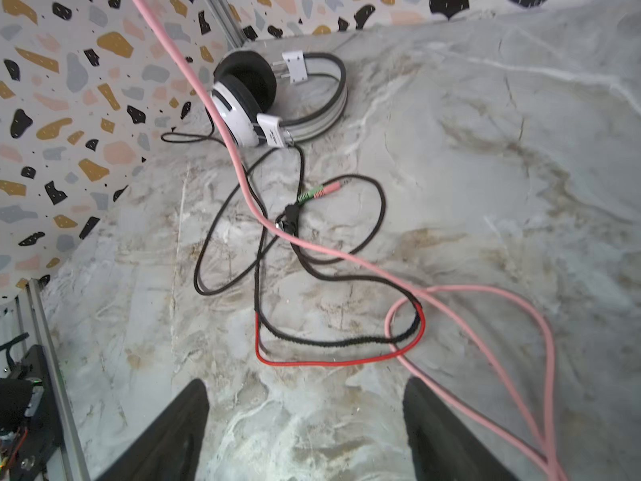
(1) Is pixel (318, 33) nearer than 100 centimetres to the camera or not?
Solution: Yes.
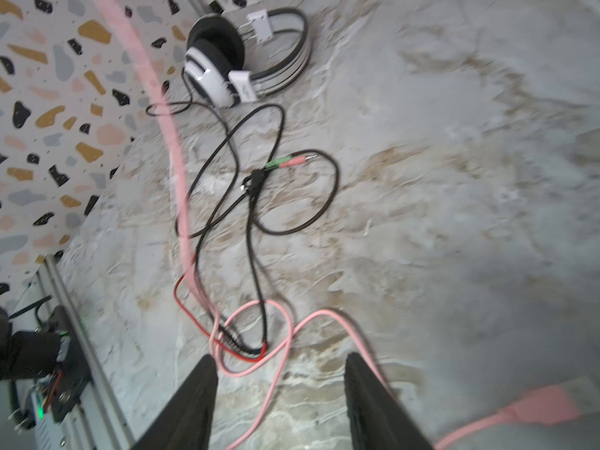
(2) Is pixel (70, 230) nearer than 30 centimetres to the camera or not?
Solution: No.
